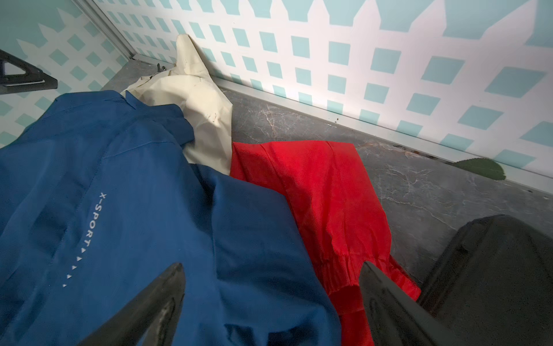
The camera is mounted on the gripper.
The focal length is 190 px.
The gripper's remaining advance to be level with the blue jacket at (x=110, y=209) is 11.0 cm.
To point right at the beige garment at (x=183, y=85), the image-frame shift for the gripper is up.
From the end effector fingertips to the red garment at (x=315, y=171) it is 16.8 cm.
